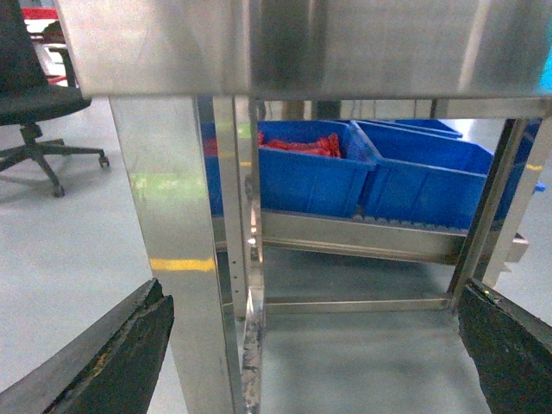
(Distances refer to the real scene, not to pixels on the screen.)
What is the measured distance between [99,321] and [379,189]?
0.885 meters

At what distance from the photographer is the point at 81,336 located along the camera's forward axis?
76 millimetres

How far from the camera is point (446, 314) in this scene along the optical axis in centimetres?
103.9

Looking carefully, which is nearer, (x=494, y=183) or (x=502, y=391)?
(x=502, y=391)

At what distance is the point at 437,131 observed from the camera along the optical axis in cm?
127.3

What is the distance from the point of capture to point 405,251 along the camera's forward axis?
954 millimetres

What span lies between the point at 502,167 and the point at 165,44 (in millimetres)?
839

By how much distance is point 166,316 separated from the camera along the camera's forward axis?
0.097 metres

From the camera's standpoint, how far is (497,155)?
78.6cm

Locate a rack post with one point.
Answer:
(172,259)

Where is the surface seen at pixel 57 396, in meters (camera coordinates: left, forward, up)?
(0.039, 0.060, -0.032)

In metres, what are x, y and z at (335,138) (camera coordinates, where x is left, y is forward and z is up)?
(-0.170, 1.117, 0.244)

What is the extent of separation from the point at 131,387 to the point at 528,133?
0.842 metres

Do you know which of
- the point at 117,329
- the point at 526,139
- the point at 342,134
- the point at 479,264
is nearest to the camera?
the point at 117,329

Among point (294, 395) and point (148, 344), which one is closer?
point (148, 344)

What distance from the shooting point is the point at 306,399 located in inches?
31.62

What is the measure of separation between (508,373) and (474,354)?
0.014m

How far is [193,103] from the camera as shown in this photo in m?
0.138
